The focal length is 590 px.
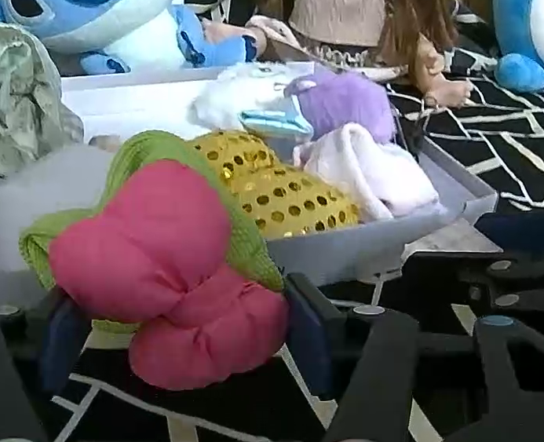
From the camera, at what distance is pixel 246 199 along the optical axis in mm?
284

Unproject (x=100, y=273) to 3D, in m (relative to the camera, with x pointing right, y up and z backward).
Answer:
(-0.035, -0.011, -0.118)

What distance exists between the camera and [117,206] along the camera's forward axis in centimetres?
12.3

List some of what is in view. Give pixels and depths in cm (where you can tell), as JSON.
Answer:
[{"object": "white foam-like block", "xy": [37, 198]}, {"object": "crumpled green-grey fabric", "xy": [9, 104], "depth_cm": 27.3}, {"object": "soft scrunchie-like toy", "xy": [170, 268], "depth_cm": 12.2}]

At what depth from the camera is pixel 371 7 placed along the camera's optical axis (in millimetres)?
514

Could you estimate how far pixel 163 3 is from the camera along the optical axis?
0.417 meters

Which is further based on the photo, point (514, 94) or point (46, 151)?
point (514, 94)

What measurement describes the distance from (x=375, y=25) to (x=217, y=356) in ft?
1.509

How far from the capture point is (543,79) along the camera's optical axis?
577mm

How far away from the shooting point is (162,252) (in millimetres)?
121

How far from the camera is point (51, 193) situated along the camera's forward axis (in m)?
0.243

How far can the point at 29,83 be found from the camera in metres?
0.277

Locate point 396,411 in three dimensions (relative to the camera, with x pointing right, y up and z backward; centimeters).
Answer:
(1.6, -2.5, -7.2)

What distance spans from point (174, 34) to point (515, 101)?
0.349 m

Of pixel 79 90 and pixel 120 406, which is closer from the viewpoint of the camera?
pixel 120 406

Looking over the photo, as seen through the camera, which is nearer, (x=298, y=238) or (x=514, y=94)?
(x=298, y=238)

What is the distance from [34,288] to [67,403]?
0.159 ft

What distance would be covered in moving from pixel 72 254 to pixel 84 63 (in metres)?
0.358
